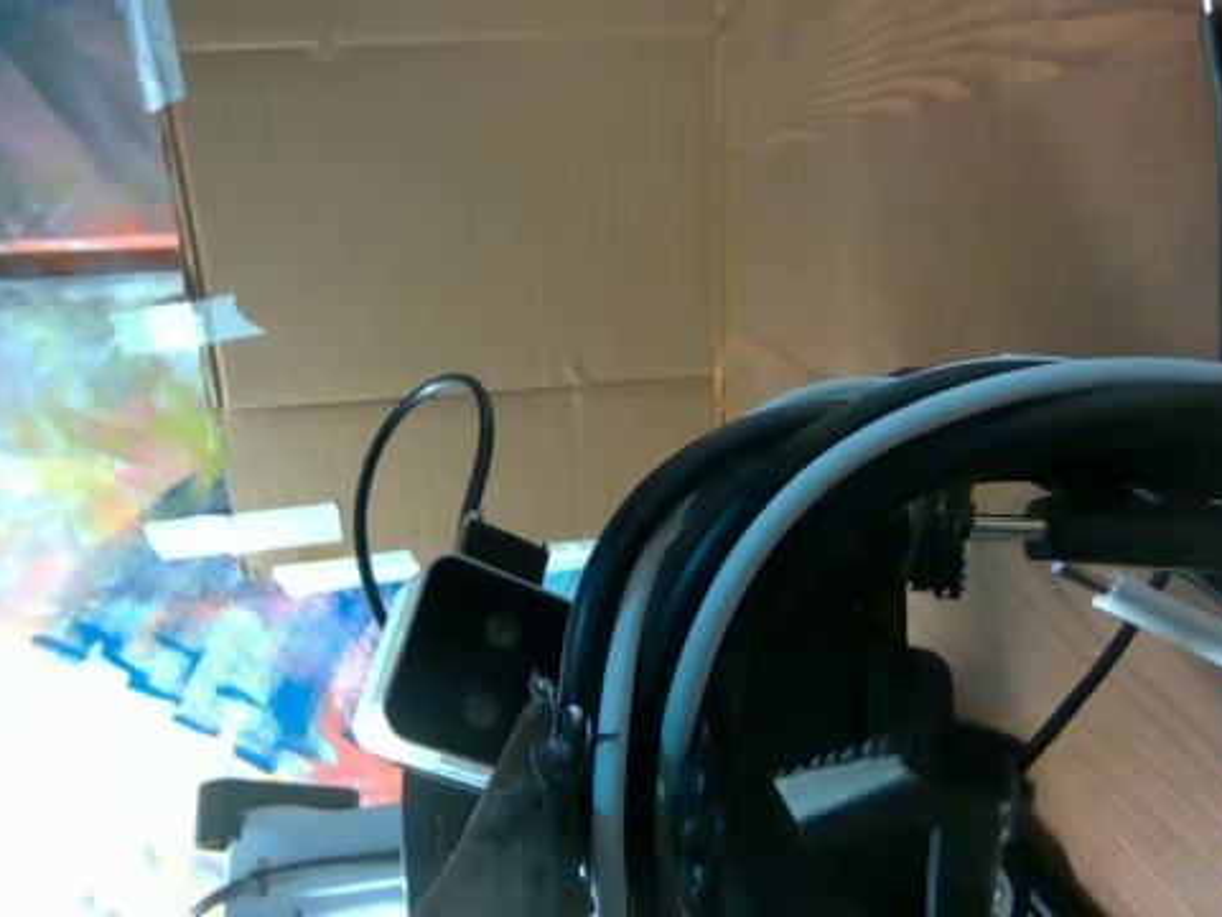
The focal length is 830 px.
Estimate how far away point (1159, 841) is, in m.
0.35
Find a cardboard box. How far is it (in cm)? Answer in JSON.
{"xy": [446, 156], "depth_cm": 89.8}
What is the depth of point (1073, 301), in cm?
37.4
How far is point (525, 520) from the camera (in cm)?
103.0
